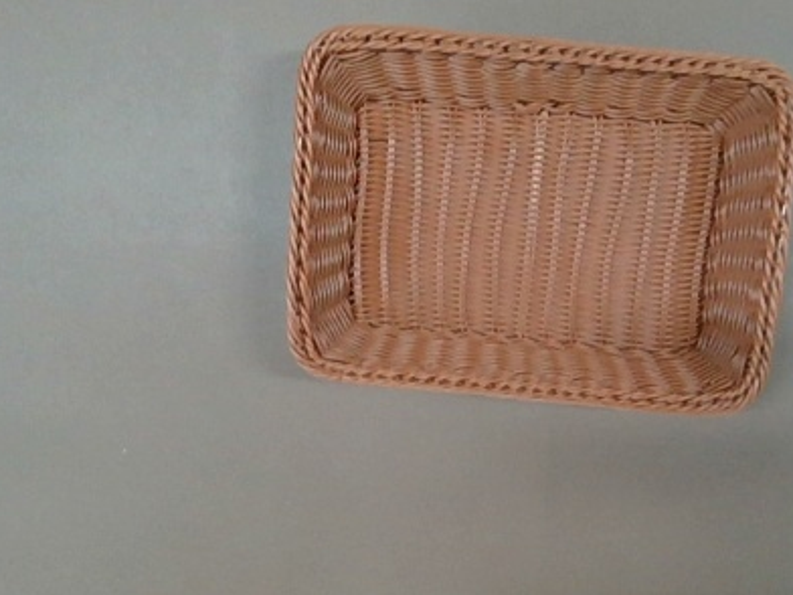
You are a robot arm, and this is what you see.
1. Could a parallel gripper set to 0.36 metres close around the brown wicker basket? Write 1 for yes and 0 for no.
1
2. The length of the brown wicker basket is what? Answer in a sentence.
The longest side of the brown wicker basket is approximately 0.340 metres.
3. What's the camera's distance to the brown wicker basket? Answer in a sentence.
The depth of the brown wicker basket is 0.598 metres.
